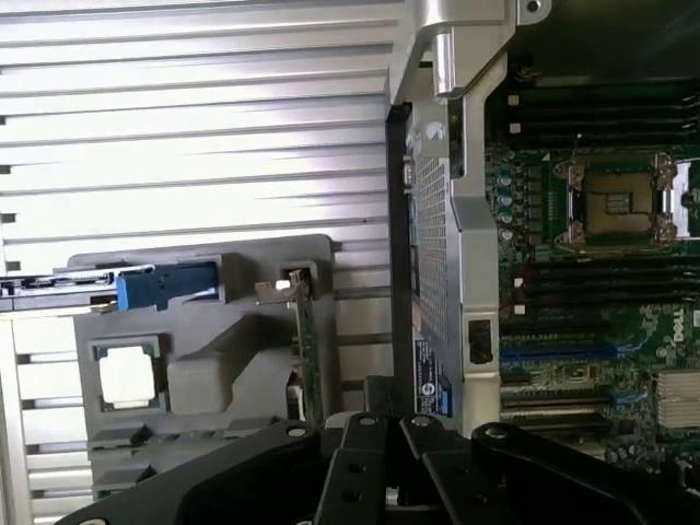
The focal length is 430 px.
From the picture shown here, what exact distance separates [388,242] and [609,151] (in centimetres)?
18.9

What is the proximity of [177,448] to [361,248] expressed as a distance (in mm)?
223

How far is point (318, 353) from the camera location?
0.341m

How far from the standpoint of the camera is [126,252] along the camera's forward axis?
352 mm

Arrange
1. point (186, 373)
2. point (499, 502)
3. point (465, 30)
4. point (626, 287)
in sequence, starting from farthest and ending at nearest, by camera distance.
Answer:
point (626, 287)
point (186, 373)
point (465, 30)
point (499, 502)

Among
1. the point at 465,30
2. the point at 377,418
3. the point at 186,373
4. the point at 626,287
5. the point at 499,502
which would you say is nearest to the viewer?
the point at 499,502

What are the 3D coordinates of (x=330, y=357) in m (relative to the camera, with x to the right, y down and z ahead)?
(-0.015, 0.075, 0.360)

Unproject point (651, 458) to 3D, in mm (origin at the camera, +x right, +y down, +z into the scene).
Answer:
(249, 158, 351)

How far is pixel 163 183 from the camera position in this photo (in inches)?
13.79

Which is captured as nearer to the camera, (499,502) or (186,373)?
(499,502)

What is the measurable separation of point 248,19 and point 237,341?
0.843 feet

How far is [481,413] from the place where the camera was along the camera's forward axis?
0.190m

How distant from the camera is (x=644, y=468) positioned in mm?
352

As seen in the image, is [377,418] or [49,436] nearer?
[377,418]

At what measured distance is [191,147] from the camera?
1.142 feet

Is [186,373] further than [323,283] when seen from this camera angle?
No

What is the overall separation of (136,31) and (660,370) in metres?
0.507

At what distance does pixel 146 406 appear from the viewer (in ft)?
1.119

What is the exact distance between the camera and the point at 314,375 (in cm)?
31.7

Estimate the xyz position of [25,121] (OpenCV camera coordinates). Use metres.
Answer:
(-0.264, -0.119, 0.347)

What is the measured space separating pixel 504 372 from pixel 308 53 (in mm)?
302

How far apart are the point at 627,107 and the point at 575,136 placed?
0.148 feet

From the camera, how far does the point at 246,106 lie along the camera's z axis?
13.63 inches
